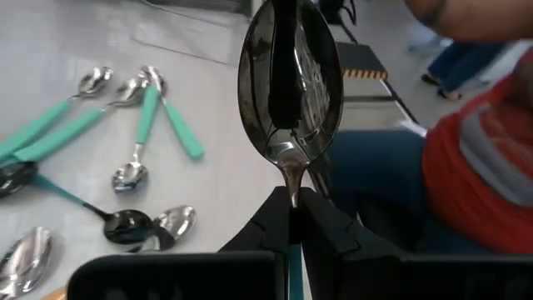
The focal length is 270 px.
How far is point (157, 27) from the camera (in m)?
0.53
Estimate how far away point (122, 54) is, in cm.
46.6
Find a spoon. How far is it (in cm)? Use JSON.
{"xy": [27, 258], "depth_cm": 25.5}
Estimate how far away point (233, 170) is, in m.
0.38
